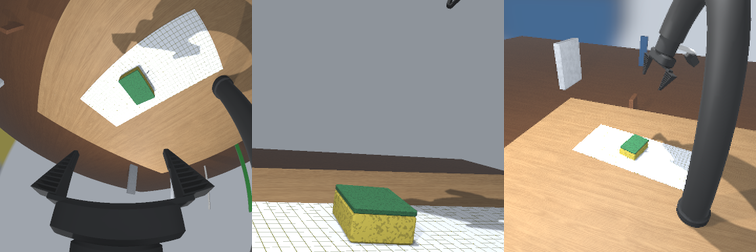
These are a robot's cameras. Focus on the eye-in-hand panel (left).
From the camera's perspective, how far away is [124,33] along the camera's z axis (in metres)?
0.228

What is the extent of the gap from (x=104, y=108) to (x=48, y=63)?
0.287 m

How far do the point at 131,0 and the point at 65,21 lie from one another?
0.190 meters

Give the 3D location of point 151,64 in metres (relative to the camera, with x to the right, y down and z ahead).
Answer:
(0.072, -0.176, 0.287)

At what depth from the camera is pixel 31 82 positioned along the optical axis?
1.022 metres

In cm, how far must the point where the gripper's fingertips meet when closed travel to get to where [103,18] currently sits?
32.1

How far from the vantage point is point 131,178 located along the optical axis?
215.8 centimetres

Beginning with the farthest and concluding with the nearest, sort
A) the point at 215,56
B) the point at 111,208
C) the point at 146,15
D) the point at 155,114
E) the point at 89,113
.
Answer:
1. the point at 89,113
2. the point at 155,114
3. the point at 215,56
4. the point at 146,15
5. the point at 111,208

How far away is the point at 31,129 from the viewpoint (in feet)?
6.246

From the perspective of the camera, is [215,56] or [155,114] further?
[155,114]

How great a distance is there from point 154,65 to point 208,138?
0.481 metres

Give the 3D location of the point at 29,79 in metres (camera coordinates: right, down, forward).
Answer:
(-1.212, -0.592, 0.976)

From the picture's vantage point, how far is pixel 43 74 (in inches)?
13.15

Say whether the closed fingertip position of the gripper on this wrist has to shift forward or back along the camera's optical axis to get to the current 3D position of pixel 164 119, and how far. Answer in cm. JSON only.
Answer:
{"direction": "forward", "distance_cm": 31.2}

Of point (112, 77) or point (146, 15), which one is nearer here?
point (146, 15)

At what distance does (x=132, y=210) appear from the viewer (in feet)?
0.180

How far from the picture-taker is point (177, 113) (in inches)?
16.14

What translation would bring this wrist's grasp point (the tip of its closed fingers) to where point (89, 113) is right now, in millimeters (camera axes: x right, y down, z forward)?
(-151, -85, 342)

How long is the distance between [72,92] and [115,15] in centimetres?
31.0

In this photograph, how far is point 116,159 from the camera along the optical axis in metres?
2.250

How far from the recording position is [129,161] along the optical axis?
227.1 centimetres

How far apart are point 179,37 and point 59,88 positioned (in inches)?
17.65

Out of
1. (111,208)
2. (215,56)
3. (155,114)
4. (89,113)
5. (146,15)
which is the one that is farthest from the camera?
(89,113)

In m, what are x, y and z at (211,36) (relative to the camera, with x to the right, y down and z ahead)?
(0.236, -0.245, 0.178)

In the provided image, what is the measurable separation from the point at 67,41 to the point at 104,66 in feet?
0.486

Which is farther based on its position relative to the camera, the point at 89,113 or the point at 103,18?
the point at 89,113

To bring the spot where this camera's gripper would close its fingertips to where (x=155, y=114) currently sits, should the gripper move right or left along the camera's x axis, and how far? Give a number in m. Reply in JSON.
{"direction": "right", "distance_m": 0.124}
